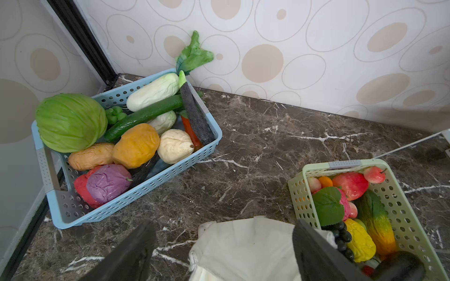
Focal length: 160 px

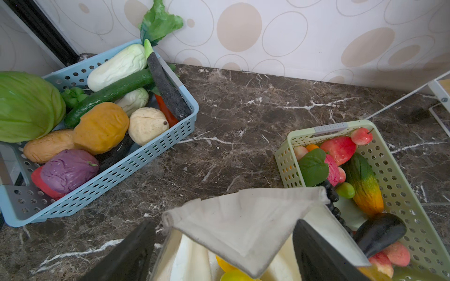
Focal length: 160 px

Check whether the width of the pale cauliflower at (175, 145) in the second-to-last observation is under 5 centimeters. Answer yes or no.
No
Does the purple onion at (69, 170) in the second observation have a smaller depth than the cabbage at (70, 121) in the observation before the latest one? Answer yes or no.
Yes
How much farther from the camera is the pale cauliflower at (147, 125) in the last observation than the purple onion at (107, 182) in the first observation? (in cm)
3.7 centimeters
